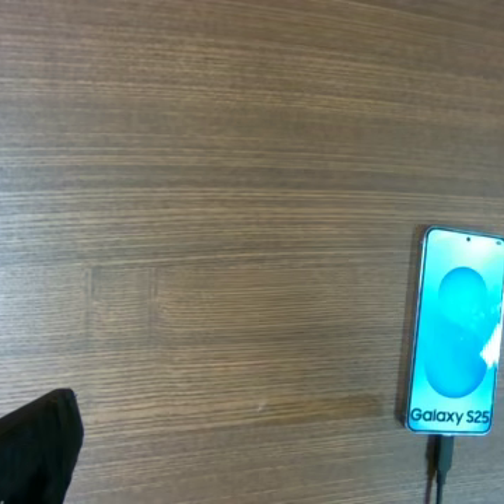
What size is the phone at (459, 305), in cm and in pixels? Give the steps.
Physical span ≈ 14.5 cm
Opposite edges: (448, 432), (466, 231)
Span in pixels = √((466 - 448)² + (432 - 231)²) = 202 px
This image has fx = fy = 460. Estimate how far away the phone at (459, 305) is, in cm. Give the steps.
Distance from the camera = focal length × physical span / span in pixels = 460 × 14.5 / 202 = 33.0 cm
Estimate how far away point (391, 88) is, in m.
0.329
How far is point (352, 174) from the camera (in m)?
0.319
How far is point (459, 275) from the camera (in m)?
0.330
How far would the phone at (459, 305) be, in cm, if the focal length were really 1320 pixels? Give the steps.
Distance from the camera = focal length × physical span / span in pixels = 1320 × 14.5 / 202 = 94.8 cm
